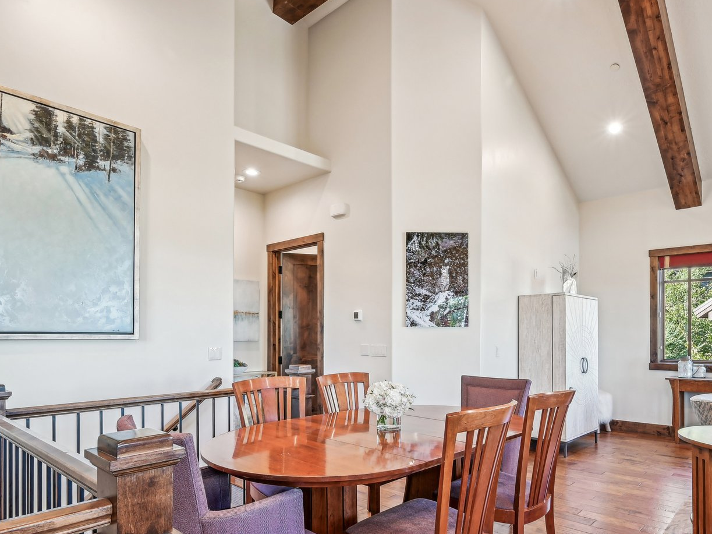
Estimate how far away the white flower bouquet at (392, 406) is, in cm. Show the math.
Edges: (363, 404), (413, 404)
True size ≈ 24.0 cm
Apparent size = 413 − 363 = 50 px
Focal length ≈ 500 px
Depth = focal length × true size ÷ apparent size = 500 × 24.0 ÷ 50 = 240.0 cm
